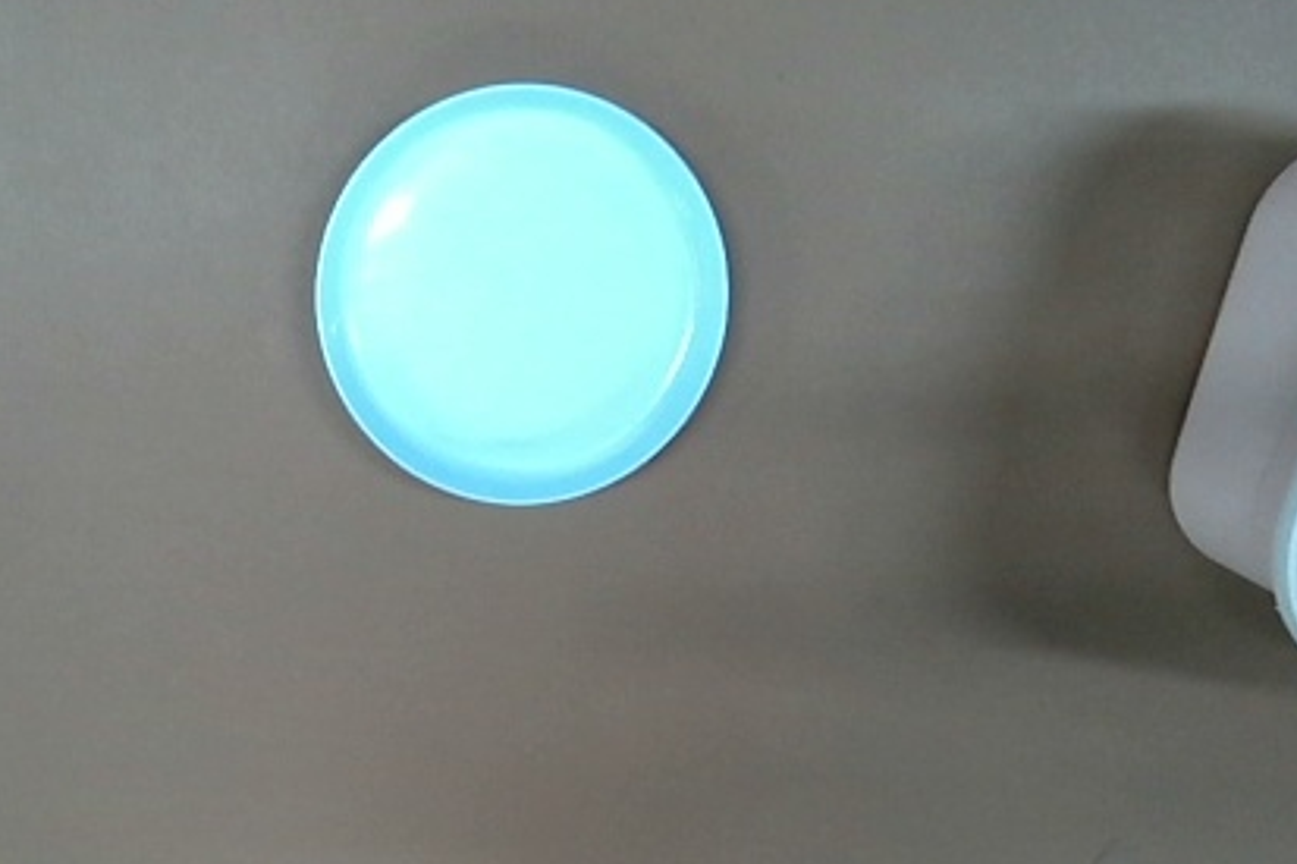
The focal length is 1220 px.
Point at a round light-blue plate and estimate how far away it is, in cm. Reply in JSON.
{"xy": [519, 296], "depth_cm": 55.8}
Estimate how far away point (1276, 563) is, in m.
0.443
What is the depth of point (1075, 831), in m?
0.625
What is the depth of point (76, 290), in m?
0.570
